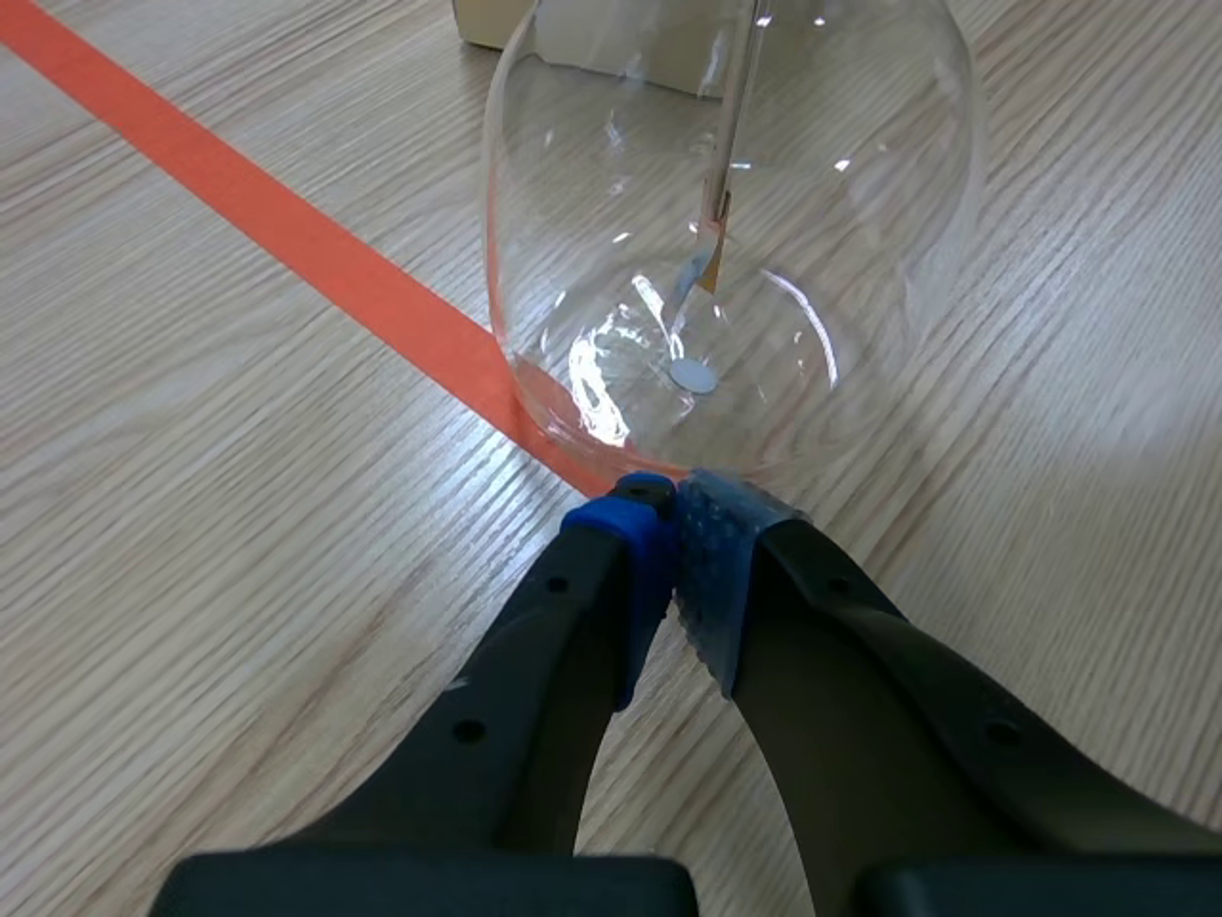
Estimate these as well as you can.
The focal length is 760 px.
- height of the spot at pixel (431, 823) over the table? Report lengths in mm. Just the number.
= 89
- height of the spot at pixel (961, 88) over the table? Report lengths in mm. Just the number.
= 0
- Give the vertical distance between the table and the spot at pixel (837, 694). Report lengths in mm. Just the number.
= 67
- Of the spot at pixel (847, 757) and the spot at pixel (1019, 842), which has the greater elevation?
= spot at pixel (1019, 842)
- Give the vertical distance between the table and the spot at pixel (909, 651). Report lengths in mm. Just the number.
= 76
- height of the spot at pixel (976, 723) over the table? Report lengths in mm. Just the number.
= 82
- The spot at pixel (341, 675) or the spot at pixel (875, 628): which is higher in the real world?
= spot at pixel (875, 628)
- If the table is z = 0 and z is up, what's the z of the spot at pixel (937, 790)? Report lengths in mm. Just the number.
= 81
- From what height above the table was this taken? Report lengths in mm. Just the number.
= 152
